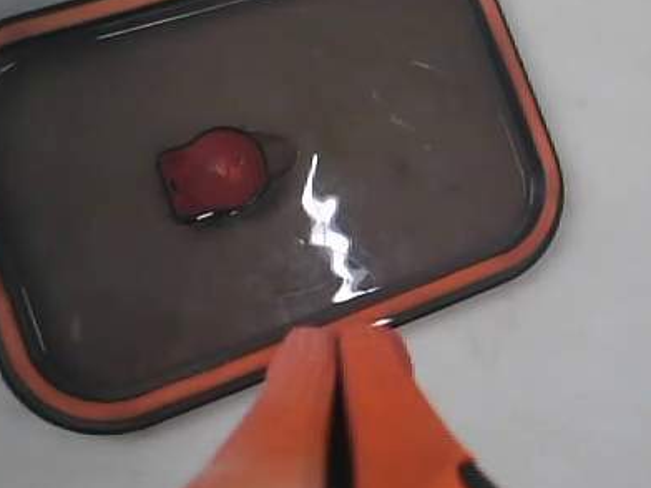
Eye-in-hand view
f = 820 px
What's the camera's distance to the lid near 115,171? Roughly 30.5 cm from the viewpoint.
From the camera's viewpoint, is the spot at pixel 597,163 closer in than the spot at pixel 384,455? No.
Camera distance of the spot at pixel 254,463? Somewhere near 8.2 cm.
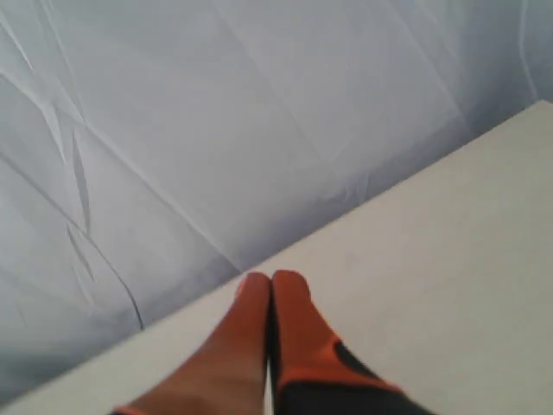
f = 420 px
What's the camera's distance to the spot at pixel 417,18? Roughly 57.0 cm from the viewpoint.
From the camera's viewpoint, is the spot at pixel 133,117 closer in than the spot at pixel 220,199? Yes.
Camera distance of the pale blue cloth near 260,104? Somewhere near 58.9 cm.
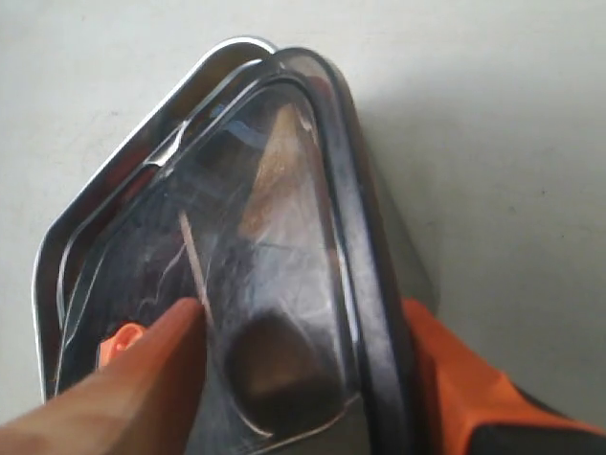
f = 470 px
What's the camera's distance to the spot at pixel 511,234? Roughly 16.8 cm from the viewpoint.
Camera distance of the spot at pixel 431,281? Somewhere near 18.7 cm.
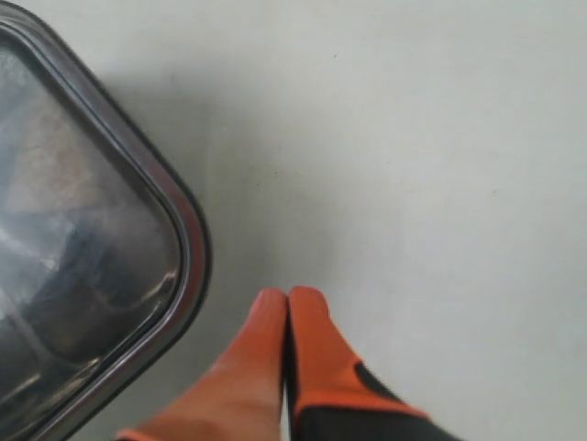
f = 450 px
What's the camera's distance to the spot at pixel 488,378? Roughly 23.4 cm from the viewpoint.
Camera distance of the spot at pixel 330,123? Somewhere near 23.2 cm.
